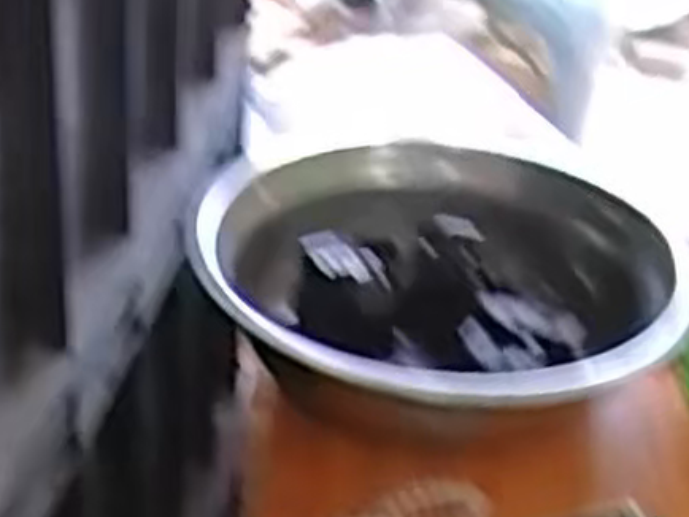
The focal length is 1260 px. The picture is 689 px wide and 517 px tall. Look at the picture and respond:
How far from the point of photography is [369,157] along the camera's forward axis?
58.3 centimetres

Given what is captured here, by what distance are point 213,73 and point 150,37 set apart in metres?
0.08

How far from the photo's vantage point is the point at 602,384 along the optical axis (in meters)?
0.45

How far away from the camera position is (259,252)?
569mm

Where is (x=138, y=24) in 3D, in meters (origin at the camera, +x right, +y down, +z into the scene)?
(-0.109, -0.124, 0.675)

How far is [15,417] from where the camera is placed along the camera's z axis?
0.48 metres

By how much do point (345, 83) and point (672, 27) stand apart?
3.653 ft

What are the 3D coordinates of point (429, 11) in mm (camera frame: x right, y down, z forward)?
(82, -238, 1223)

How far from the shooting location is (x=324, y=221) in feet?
1.90

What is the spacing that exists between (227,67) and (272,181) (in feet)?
0.73

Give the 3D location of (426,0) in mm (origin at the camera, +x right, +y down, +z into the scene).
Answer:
(79, -249, 1221)

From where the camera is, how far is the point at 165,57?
28.01 inches

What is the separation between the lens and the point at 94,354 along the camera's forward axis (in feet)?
1.92

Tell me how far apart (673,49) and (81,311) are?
1603 millimetres

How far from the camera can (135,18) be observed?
67.0cm

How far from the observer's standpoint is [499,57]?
3.695 feet
